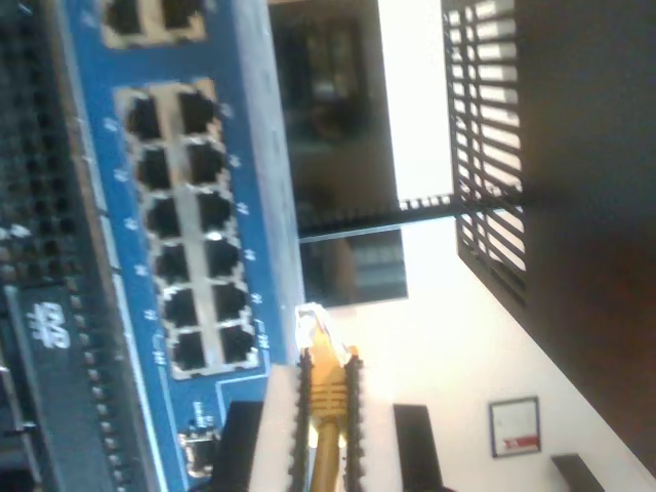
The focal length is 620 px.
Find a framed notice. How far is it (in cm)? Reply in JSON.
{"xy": [514, 417], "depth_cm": 364.6}
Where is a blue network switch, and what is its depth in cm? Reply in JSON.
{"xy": [174, 76], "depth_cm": 16.9}
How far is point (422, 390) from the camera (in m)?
3.492
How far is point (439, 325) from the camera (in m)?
3.388
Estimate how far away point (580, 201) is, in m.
0.325
